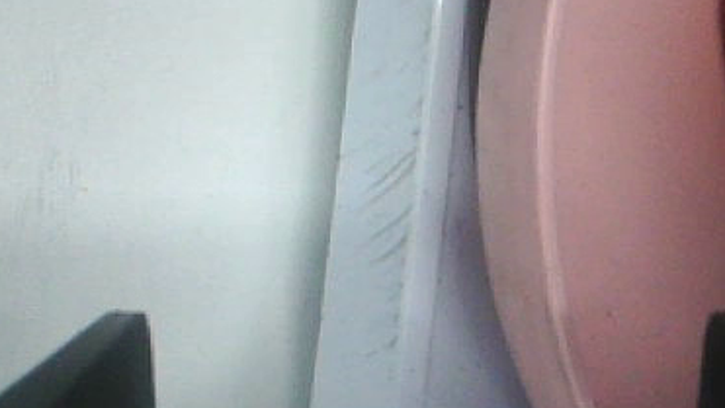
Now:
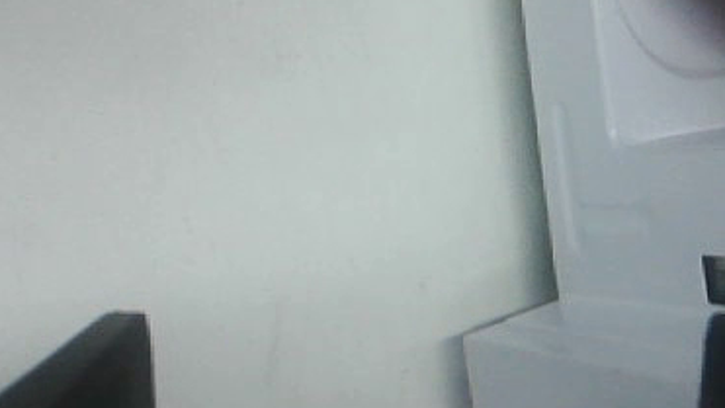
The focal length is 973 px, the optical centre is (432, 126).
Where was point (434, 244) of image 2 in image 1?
out of view
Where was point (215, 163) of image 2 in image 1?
out of view
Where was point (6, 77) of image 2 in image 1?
out of view
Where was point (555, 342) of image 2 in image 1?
out of view
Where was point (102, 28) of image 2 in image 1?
out of view
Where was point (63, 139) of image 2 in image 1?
out of view
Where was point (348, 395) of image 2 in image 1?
out of view
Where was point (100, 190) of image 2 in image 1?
out of view
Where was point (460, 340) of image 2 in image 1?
out of view
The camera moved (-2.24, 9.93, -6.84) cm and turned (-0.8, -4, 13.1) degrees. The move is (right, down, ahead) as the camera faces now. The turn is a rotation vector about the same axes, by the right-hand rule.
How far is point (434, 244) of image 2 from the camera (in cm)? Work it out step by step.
Match in image 1: out of view, so can't triangulate
Depth ≈ 27.5 cm
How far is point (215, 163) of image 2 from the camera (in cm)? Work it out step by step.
Match in image 1: out of view, so can't triangulate
Depth ≈ 24.0 cm
